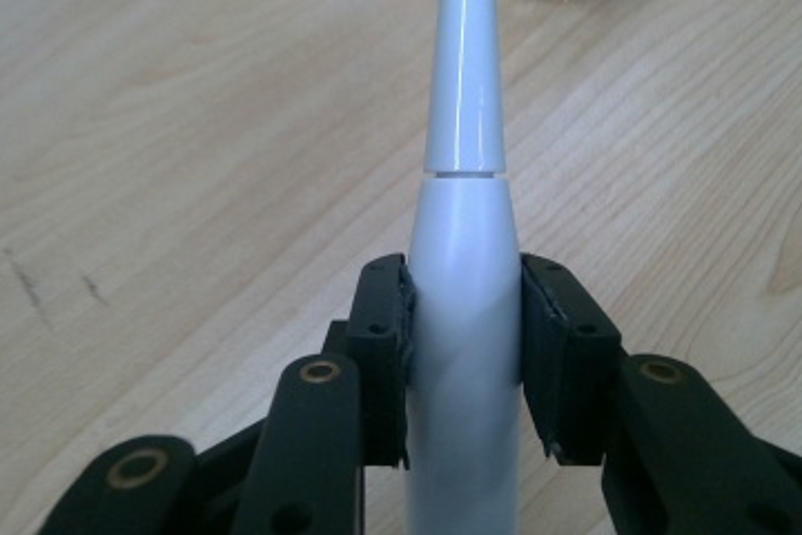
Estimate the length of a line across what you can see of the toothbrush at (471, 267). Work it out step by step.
Physical size: about 2.1 cm
Opposite edges: (408, 267), (517, 267)
Size in the image = 517 - 408 = 109 px
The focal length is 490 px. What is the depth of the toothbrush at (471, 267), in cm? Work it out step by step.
Distance = focal length * physical size / size in the image = 490 * 2.1 / 109 = 9.4 cm
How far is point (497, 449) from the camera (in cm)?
9.7
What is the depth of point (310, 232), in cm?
18.5
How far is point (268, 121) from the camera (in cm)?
19.9
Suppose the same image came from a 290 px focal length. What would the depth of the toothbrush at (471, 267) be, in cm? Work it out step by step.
Distance = focal length * physical size / size in the image = 290 * 2.1 / 109 = 5.6 cm
